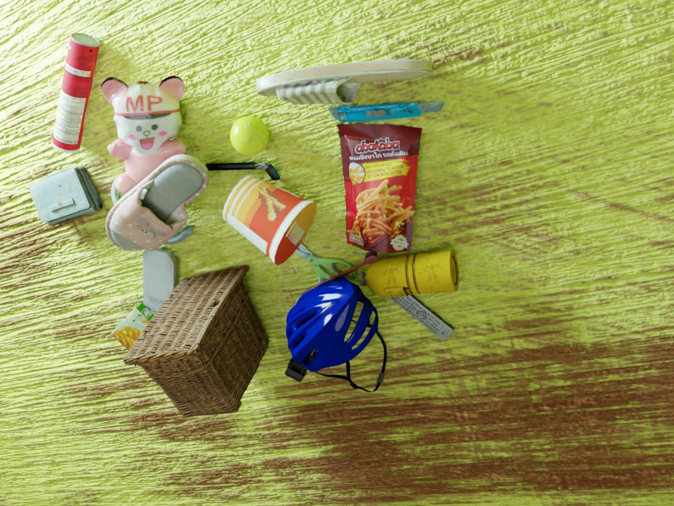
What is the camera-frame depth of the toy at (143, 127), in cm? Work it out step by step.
Edge pixels: (122, 80), (122, 194)
Physical span across the line of sight: about 20.0 cm
Span in pixels = 194 - 80 = 114 px
Focal length: about 640 px
Distance = focal length * physical span / span in pixels = 640 * 20.0 / 114 = 112.3 cm
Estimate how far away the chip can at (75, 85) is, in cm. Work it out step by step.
Edge pixels: (85, 34), (65, 152)
Physical span across the line of sight: about 21.8 cm
Span in pixels = sqrt((85 - 65)^2 + (152 - 34)^2) = 120 px
Distance = focal length * physical span / span in pixels = 640 * 21.8 / 120 = 116.3 cm
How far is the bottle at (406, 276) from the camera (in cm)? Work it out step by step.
Edge pixels: (365, 278), (458, 269)
Physical span across the line of sight: about 15.8 cm
Span in pixels = sqrt((458 - 365)^2 + (278 - 269)^2) = 93 px
Distance = focal length * physical span / span in pixels = 640 * 15.8 / 93 = 108.7 cm
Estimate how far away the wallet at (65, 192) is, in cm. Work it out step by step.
Edge pixels: (35, 206), (95, 186)
Physical span across the line of sight: about 12.7 cm
Span in pixels = sqrt((95 - 35)^2 + (206 - 186)^2) = 63 px
Distance = focal length * physical span / span in pixels = 640 * 12.7 / 63 = 129.0 cm
